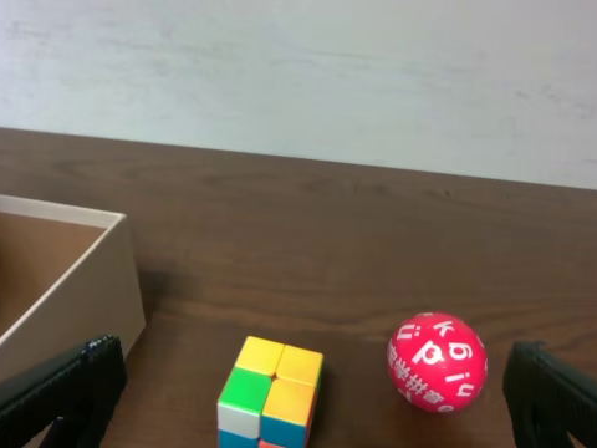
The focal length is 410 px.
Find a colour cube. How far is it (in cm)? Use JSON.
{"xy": [266, 402], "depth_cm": 21.2}
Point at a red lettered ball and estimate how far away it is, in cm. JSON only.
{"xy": [438, 362], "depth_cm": 24.1}
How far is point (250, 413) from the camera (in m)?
0.208
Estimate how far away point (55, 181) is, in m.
0.488
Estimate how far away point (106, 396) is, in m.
0.089
